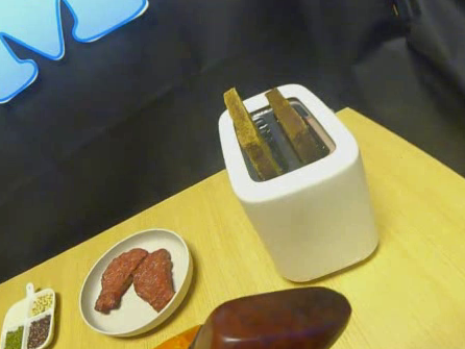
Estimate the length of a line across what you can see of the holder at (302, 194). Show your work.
Actual span ≈ 11.3 cm
Opposite edges: (236, 196), (363, 164)
Span in pixels = √((363 − 236)² + (196 − 164)²) = 131 px
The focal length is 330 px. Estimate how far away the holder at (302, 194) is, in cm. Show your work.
Distance = focal length × actual span ÷ span in pixels = 330 × 11.3 ÷ 131 = 28.5 cm
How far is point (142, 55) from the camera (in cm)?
56.3
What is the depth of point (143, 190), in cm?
69.0
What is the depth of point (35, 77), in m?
0.516
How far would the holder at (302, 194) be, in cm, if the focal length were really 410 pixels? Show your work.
Distance = focal length × actual span ÷ span in pixels = 410 × 11.3 ÷ 131 = 35.4 cm
